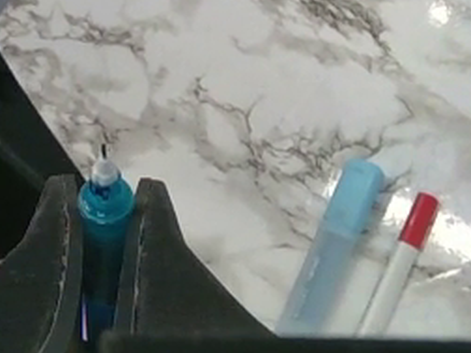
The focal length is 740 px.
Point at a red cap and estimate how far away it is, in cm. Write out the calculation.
Location: (425, 210)
Endpoints: (409, 243), (431, 195)
Span in pixels = √((431 - 409)² + (243 - 195)²) = 53 px
True span ≈ 2.9 cm
Distance = focal length × true span / span in pixels = 740 × 2.9 / 53 = 40.5 cm
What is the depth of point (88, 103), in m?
0.589
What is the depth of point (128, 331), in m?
0.077
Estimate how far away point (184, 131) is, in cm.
52.7
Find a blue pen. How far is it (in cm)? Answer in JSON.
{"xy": [316, 286], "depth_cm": 41.7}
